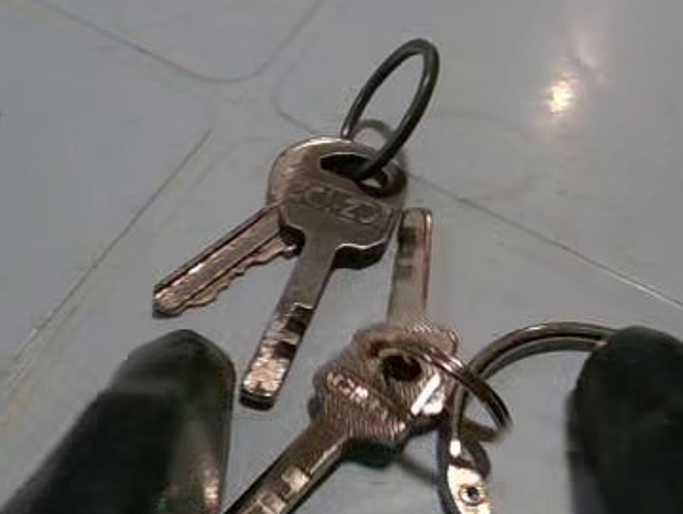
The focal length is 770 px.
### Estimate the camera's range to the point at x=573, y=208.
137 millimetres

### Estimate the camera's range to the point at x=533, y=31.
169 millimetres

### Estimate the camera's range to the point at x=92, y=225.
128 millimetres

### Estimate the camera's range to the point at x=368, y=92.
149 millimetres

### Estimate the camera's range to the point at x=499, y=400.
104 millimetres

